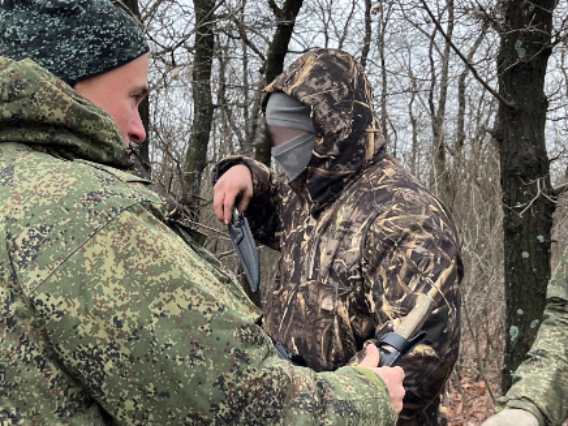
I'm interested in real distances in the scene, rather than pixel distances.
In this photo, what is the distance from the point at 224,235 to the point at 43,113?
5.66 metres

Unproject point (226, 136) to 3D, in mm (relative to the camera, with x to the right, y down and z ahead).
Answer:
(-945, -1224, 14000)

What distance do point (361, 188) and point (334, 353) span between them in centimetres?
62

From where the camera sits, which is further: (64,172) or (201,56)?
(201,56)

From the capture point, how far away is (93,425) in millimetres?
1654

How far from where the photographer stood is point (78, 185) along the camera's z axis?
1.69m

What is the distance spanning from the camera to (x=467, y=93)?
54.7 ft

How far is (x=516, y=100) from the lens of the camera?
18.1 feet

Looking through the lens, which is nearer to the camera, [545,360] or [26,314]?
[26,314]

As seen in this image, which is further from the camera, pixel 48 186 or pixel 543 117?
pixel 543 117

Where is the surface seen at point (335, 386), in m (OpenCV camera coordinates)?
(0.11, 0.39, 1.92)

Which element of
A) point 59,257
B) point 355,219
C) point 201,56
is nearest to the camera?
point 59,257

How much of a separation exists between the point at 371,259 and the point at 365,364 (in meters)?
0.82

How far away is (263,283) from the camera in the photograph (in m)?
9.54

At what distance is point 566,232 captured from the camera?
1129 cm

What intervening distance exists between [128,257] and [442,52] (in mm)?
13570

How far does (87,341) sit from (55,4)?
83cm

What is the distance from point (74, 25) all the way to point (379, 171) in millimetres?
1552

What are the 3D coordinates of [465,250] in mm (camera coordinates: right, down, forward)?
(1792, 384, 8707)

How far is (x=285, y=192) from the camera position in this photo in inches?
149

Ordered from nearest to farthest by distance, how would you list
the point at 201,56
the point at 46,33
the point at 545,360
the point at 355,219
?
the point at 46,33
the point at 545,360
the point at 355,219
the point at 201,56

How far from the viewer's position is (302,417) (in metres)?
1.78

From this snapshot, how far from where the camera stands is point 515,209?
217 inches
